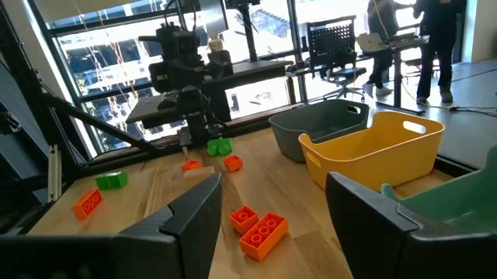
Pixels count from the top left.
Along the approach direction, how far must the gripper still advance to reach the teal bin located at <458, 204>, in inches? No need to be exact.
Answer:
6 inches
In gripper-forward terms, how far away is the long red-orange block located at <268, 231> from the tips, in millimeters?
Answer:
168 millimeters
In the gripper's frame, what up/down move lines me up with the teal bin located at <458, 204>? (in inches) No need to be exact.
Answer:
Down: 5 inches
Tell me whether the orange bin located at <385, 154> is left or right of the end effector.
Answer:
Right
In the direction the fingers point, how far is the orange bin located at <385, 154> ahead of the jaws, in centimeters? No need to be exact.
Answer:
22 centimeters
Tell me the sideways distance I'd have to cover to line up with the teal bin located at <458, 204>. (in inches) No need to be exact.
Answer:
Right: 9 inches
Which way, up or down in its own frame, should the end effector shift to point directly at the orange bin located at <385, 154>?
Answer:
Down
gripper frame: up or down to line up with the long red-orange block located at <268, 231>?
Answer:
Down
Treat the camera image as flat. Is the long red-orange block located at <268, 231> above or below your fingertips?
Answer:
Below
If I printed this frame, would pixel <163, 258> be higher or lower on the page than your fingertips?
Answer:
Lower
